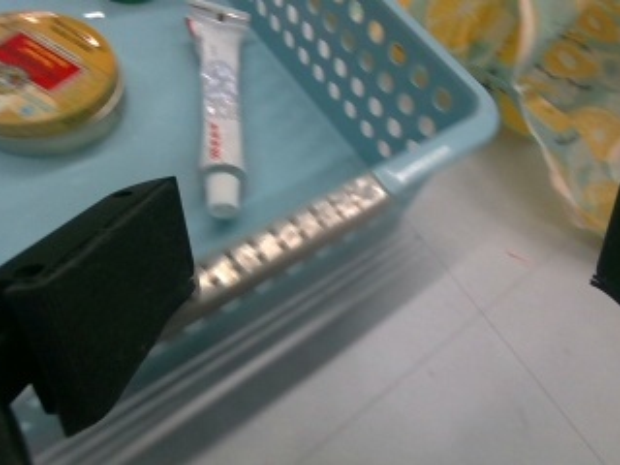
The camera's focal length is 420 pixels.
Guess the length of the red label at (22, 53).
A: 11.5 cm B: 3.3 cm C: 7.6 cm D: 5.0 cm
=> B
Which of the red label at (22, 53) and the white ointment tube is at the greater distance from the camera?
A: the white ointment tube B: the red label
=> A
